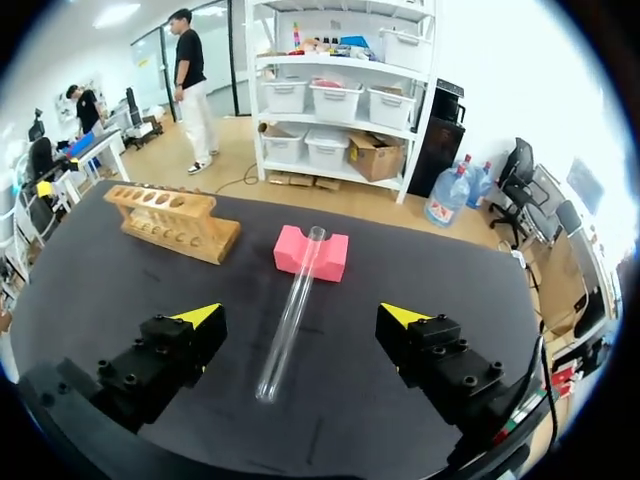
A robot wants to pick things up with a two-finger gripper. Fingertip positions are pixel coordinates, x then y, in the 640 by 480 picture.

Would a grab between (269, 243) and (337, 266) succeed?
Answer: No

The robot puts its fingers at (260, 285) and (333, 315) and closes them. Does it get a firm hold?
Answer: No

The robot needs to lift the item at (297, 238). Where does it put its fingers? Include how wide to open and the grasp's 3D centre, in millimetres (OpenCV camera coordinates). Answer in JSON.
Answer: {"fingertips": [[270, 269], [346, 273]], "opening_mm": 90, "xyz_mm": [2, 46, 242]}

